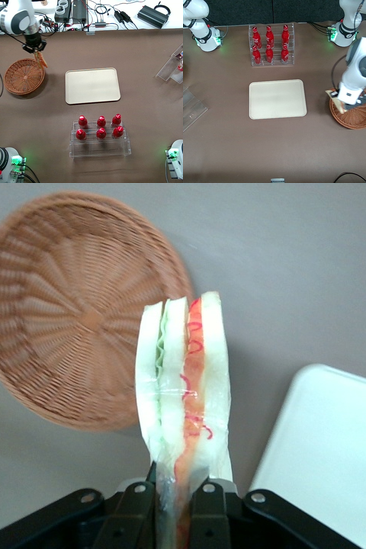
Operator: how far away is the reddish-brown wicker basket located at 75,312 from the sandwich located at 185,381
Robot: around 330 mm
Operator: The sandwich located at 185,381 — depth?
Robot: around 139 mm
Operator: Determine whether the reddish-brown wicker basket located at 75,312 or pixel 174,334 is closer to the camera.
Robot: pixel 174,334
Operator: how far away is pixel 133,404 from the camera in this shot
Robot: around 406 mm
